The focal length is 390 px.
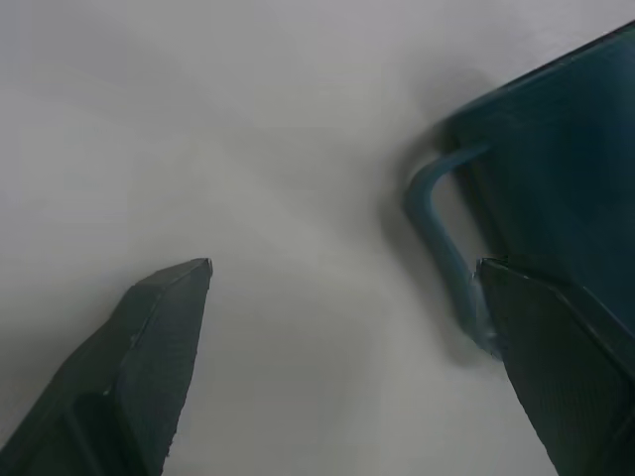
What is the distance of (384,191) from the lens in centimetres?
13.1

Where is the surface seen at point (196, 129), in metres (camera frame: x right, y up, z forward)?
(-0.033, 0.031, 0.107)

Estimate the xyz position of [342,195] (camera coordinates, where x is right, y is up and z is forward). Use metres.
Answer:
(0.008, 0.014, 0.125)

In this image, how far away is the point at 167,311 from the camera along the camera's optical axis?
0.237 feet

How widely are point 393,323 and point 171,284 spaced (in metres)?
0.08

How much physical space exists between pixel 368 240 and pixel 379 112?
0.04 metres

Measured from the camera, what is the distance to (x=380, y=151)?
132 mm

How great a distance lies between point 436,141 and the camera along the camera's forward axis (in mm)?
142

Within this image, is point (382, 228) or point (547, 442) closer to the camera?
point (547, 442)

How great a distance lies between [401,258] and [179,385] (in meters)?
0.08

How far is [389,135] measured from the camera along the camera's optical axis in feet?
0.44

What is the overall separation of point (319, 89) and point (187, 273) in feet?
0.24

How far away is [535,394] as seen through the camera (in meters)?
0.07

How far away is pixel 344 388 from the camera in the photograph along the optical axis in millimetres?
118

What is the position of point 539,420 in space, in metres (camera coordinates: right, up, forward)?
(0.042, -0.034, 0.072)

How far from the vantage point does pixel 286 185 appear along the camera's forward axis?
0.12 meters

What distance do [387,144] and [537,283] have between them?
7.4 centimetres

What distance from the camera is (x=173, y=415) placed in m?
0.07

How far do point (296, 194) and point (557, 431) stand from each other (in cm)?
8.5

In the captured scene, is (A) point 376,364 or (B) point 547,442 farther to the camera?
(A) point 376,364

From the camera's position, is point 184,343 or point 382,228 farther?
point 382,228
